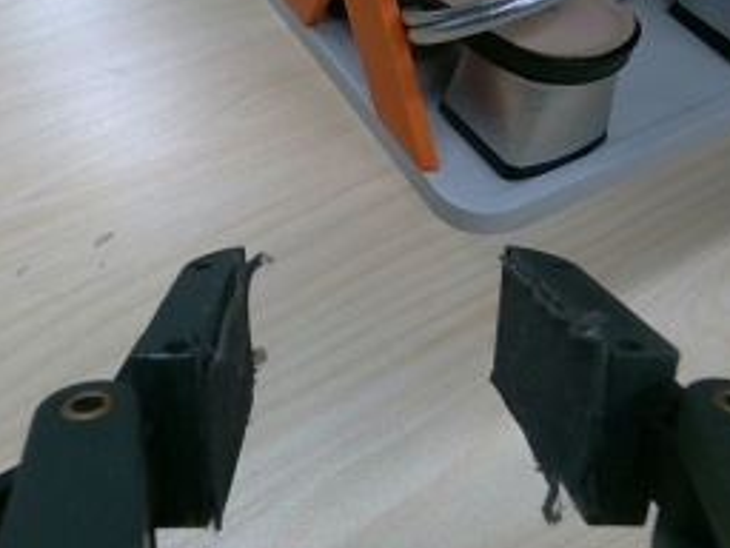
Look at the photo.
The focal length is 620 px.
[request] Measure the rack at <577, 178> to pixel <300, 221>, straight line. Give it in cm. Answer in JSON.
[reply] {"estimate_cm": 10.6}
[request] What depth does the camera see the rack at <577, 178> at, in cm? Answer in JSON.
[reply] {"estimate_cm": 23.6}
[request] Distance from pixel <711, 149> to pixel <580, 341>, in cm? Answer in JSON.
[reply] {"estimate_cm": 22.1}
